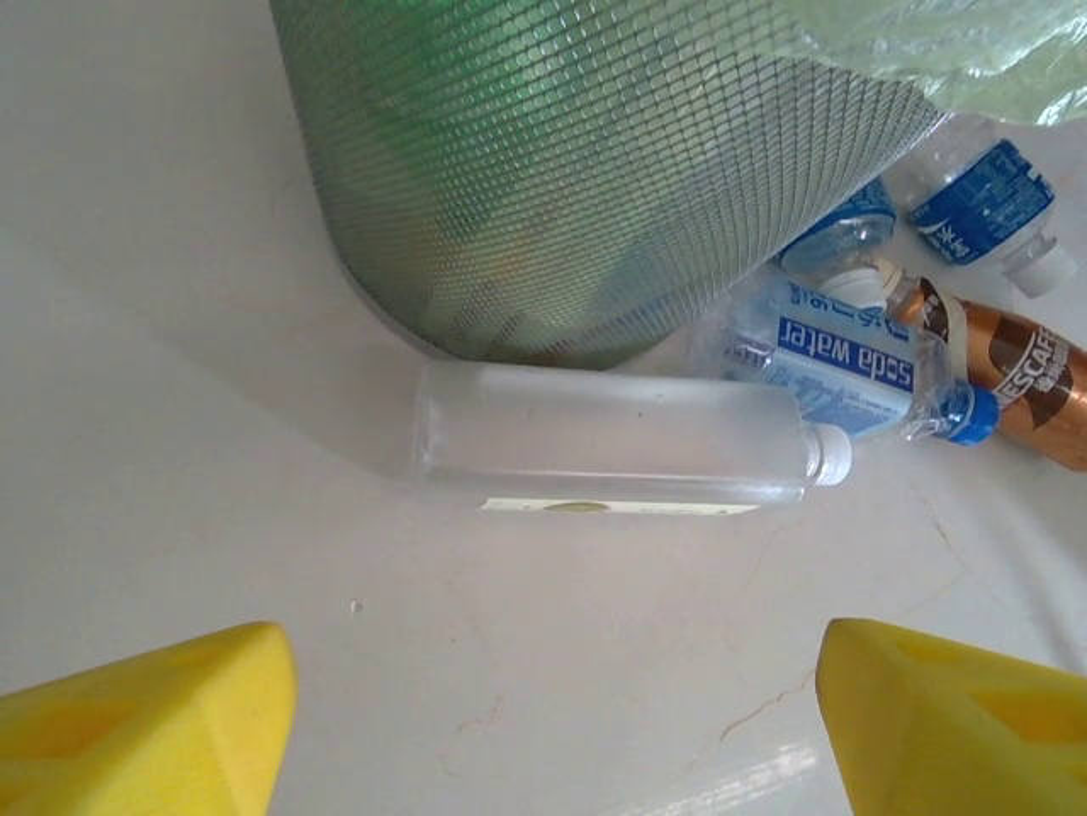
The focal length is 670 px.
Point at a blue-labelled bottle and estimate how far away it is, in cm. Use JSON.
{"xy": [861, 373], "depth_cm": 31.5}
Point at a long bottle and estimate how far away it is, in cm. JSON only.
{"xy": [522, 437], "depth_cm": 28.6}
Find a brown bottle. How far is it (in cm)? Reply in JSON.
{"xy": [1009, 356], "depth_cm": 35.2}
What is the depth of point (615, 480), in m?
0.292
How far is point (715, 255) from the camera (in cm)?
21.7
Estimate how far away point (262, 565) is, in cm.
27.9
